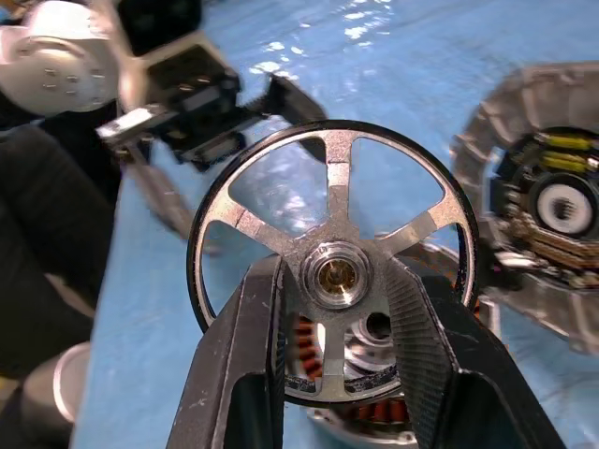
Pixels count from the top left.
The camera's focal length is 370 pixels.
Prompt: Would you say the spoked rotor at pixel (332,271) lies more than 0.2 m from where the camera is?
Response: no

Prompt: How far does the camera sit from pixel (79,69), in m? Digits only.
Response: 0.228

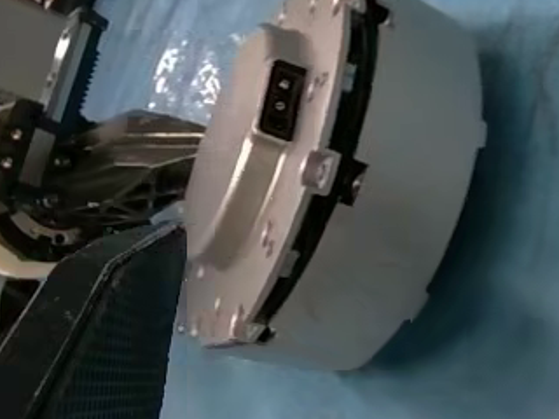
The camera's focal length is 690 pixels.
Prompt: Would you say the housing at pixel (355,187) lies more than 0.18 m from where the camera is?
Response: no

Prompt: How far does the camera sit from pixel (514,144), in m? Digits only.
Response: 0.146

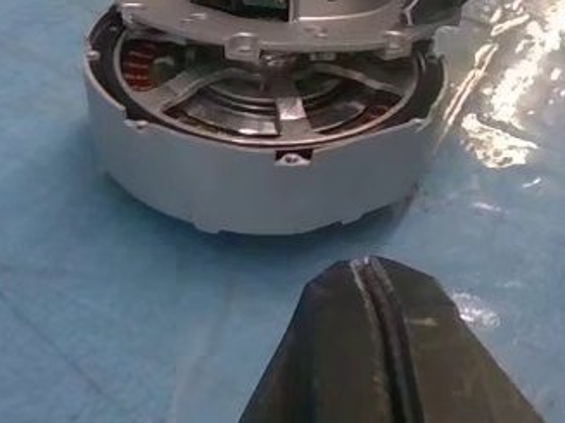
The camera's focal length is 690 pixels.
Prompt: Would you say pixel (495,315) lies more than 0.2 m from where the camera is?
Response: no

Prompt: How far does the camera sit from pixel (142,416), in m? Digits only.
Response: 0.135

